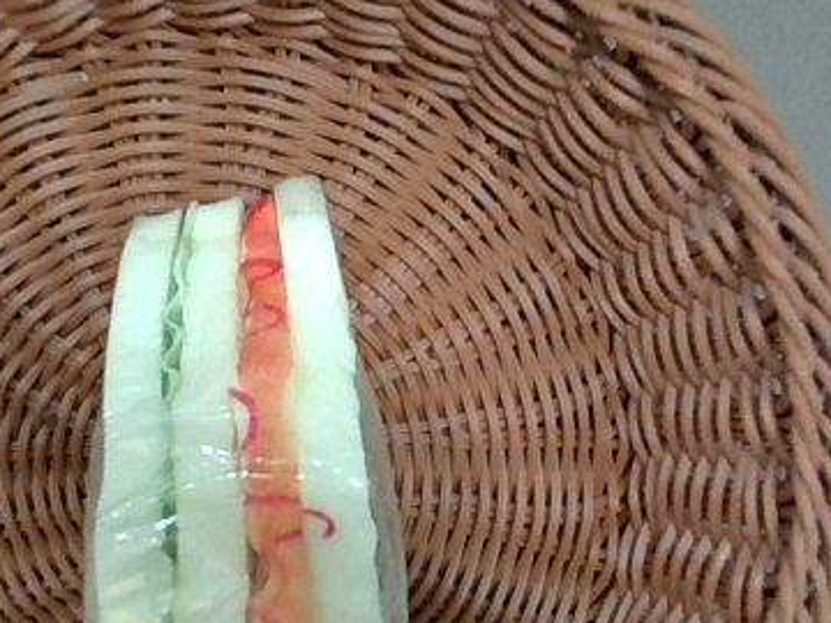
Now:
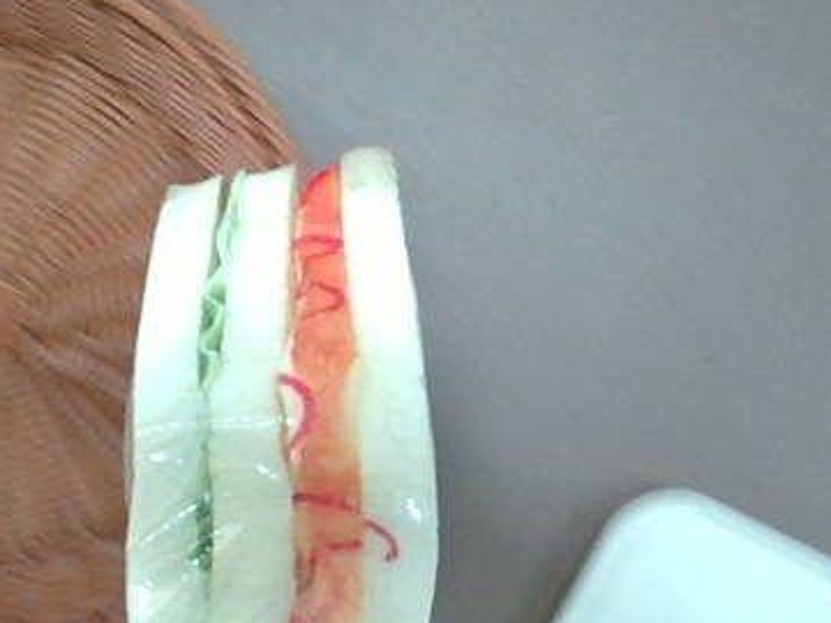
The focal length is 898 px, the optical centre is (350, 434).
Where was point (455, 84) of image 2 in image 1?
out of view
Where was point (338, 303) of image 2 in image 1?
moved
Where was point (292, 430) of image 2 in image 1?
moved
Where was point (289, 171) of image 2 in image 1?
moved
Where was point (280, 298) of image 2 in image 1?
moved
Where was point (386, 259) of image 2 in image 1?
moved
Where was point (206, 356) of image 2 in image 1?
moved
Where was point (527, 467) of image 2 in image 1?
out of view
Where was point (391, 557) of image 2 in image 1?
moved
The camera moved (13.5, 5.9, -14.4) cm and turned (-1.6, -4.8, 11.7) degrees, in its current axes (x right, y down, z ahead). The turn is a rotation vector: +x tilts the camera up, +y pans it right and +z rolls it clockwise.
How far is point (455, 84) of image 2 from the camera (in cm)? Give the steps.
Same point in image 1: out of view, so can't triangulate
Depth ≈ 37.3 cm
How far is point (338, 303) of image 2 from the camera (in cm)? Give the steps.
Same point in image 1: it moved, so can't triangulate
Depth ≈ 16.5 cm
